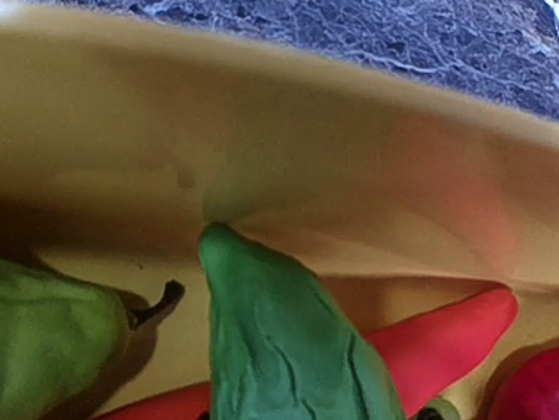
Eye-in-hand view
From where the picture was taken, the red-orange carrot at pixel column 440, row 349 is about 13 centimetres away.
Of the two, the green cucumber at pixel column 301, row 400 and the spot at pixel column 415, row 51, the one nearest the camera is the green cucumber at pixel column 301, row 400.
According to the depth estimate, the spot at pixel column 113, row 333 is 11 centimetres from the camera.
